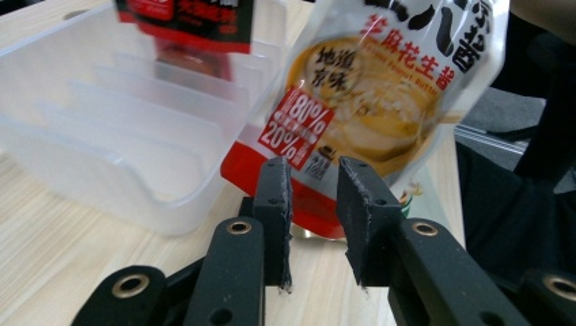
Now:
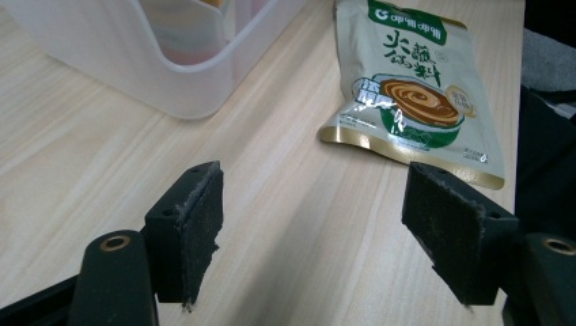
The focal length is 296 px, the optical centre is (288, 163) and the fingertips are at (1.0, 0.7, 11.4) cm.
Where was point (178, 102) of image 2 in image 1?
[168, 225]
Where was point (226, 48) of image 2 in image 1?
[203, 184]
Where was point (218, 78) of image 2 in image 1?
[199, 205]
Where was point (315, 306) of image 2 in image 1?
out of view
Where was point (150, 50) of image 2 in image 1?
[145, 197]
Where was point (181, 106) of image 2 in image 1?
[170, 227]
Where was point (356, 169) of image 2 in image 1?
[327, 258]
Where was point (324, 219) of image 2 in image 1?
[303, 311]
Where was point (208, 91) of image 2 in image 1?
[192, 215]
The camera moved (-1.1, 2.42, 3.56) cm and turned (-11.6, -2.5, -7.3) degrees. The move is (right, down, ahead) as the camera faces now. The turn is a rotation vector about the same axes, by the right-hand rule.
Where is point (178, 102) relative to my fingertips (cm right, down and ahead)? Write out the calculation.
In image 1: (168, 225)
Lens distortion: small
With the camera's turn undone = (168, 225) rotated by (11.6, 2.5, 7.3) degrees = (182, 150)
Parallax in y = 150 - 102 = 48 px
Pixels from centre = 150 - 163 = -13 px
Depth = (focal length × move down - pixels from centre × move ahead) / parallax = (296 × 2.42 - (-13) × 3.56) / 48 = (716.32 - (-46.28)) / 48 = 762.6 / 48 = 15.9 cm
Right of the camera = (x - centre x) × depth / focal length = (178 - 288) × 15.9 / 296 = -5.9 cm
Down from the camera = (y - centre y) × depth / focal length = (102 - 163) × 15.9 / 296 = -3.3 cm
From the fingertips = (right, down, depth) - fingertips = (-5.9, -3.3, 15.9) - (1.0, 0.7, 11.4) = (-6.9, -4.0, 4.5) cm
Between the fingers? no
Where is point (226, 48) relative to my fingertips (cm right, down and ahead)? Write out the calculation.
In image 1: (203, 184)
Lens distortion: small
With the camera's turn undone = (203, 184) rotated by (11.6, 2.5, 7.3) degrees = (218, 114)
Parallax in y = 114 - 48 = 66 px
Pixels from centre = 114 - 163 = -49 px
Depth = (focal length × move down - pixels from centre × move ahead) / parallax = (296 × 2.42 - (-49) × 3.56) / 66 = (716.32 - (-174.44)) / 66 = 890.76 / 66 = 13.5 cm
Right of the camera = (x - centre x) × depth / focal length = (226 - 288) × 13.5 / 296 = -2.8 cm
Down from the camera = (y - centre y) × depth / focal length = (48 - 163) × 13.5 / 296 = -5.2 cm
From the fingertips = (right, down, depth) - fingertips = (-2.8, -5.2, 13.5) - (1.0, 0.7, 11.4) = (-3.8, -5.9, 2.1) cm
Between the fingers? no
